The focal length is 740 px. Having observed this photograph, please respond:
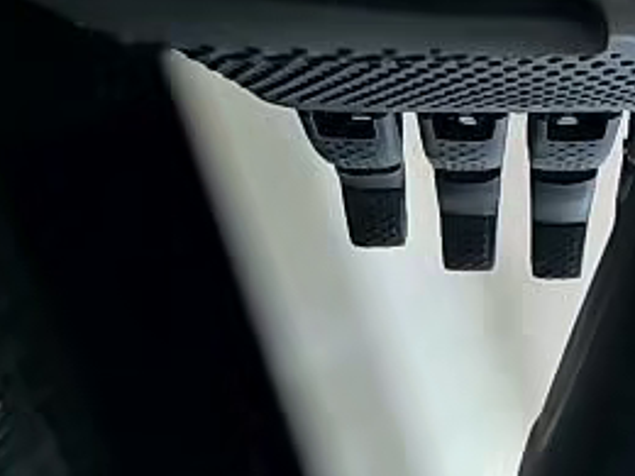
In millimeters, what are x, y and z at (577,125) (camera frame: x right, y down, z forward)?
(48, -21, 133)

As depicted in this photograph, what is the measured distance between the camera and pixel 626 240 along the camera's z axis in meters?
0.064

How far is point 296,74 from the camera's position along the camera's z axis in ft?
0.324

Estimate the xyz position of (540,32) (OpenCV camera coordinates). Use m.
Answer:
(0.019, -0.018, 0.062)

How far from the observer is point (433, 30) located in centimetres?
6.5

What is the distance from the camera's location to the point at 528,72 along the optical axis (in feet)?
0.310

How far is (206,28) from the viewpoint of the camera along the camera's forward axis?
0.070 m

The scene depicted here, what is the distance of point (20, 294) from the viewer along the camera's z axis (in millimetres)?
364

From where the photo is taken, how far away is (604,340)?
0.067m

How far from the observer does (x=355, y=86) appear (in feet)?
0.342

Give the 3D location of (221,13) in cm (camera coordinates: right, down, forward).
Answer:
(-0.8, -1.9, 6.7)

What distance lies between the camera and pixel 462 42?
2.59 inches
